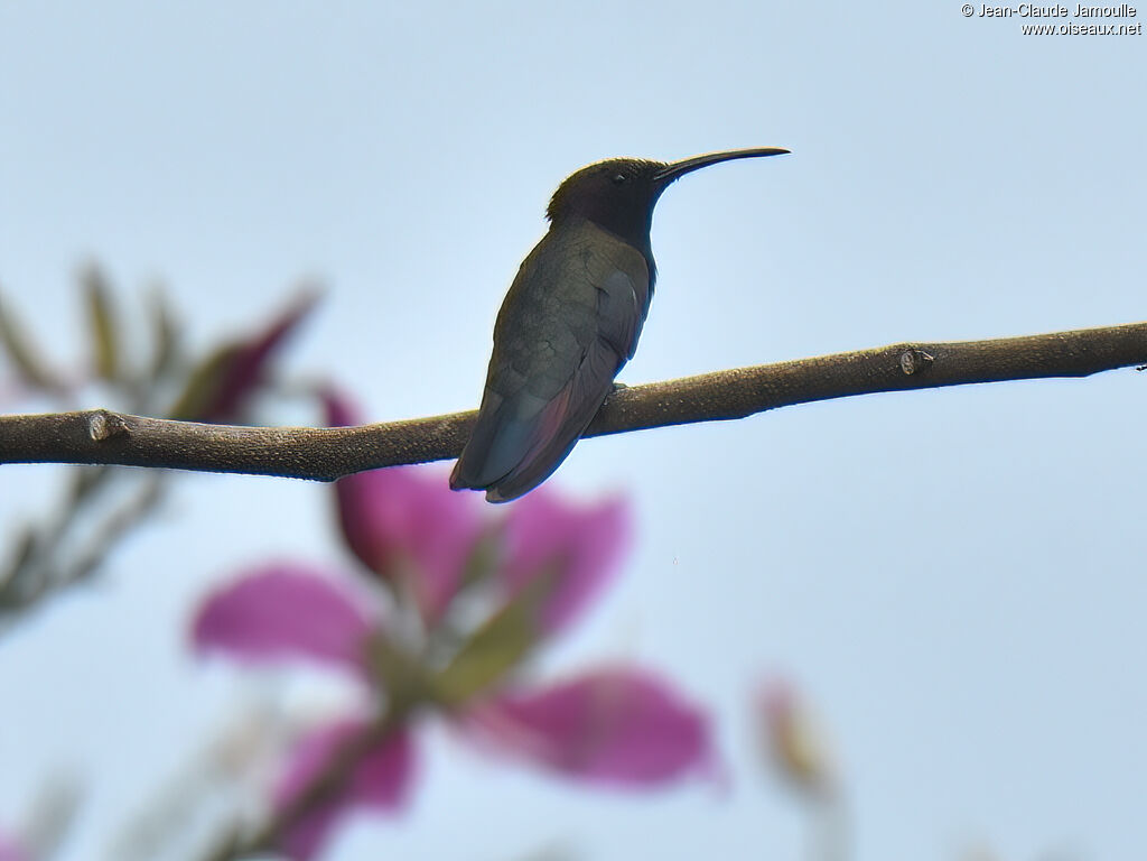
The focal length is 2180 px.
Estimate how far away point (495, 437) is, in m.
0.36
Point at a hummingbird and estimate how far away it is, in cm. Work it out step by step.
Pixel: (570, 323)
Opposite edges: (487, 498), (650, 160)
Size in the image = √((650 - 487)² + (498 - 160)²) = 375 px
Actual size ≈ 7.2 cm
Distance from the camera = focal length · actual size / size in the image = 2180 · 7.2 / 375 = 41.9 cm
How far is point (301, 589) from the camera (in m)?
0.37
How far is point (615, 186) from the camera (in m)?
0.48
